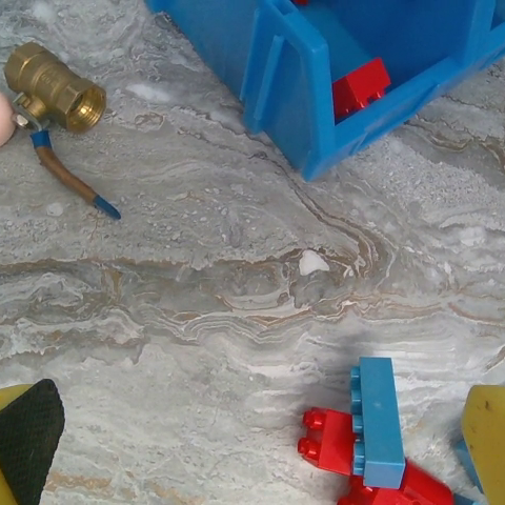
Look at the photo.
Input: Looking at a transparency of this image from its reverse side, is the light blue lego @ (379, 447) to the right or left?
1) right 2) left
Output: 2
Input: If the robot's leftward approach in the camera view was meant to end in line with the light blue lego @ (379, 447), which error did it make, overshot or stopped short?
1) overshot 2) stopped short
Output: 1
